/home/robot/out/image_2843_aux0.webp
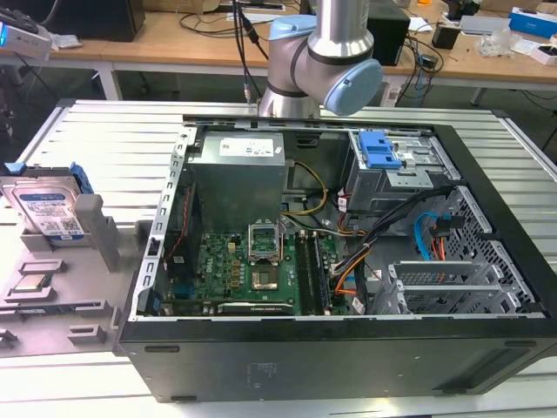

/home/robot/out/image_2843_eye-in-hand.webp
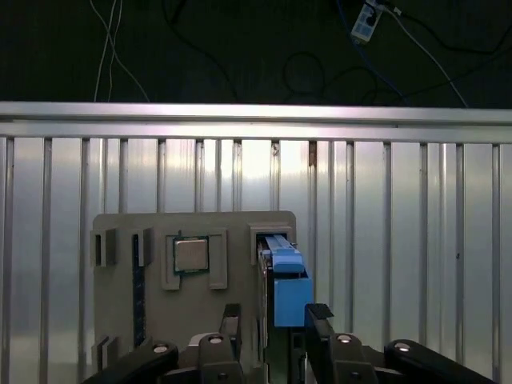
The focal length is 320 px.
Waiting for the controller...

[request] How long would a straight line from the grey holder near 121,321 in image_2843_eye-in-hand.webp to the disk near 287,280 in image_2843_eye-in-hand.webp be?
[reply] 22.5 cm
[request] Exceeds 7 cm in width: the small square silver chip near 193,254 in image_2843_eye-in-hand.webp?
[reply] no
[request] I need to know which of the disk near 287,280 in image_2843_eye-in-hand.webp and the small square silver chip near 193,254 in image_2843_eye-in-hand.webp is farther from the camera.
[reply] the small square silver chip
